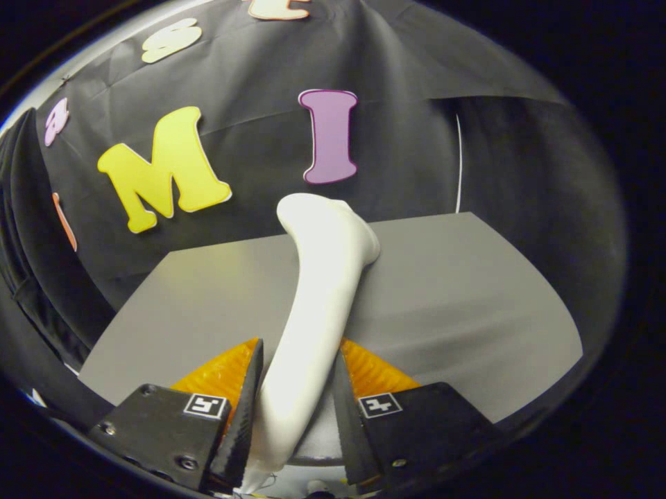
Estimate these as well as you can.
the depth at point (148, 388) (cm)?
4.9 cm
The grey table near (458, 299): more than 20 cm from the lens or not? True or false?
False
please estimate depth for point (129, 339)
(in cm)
14.0 cm
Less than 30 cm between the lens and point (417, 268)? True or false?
True
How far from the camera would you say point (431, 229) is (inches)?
9.7 in
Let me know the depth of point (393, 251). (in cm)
22.0 cm
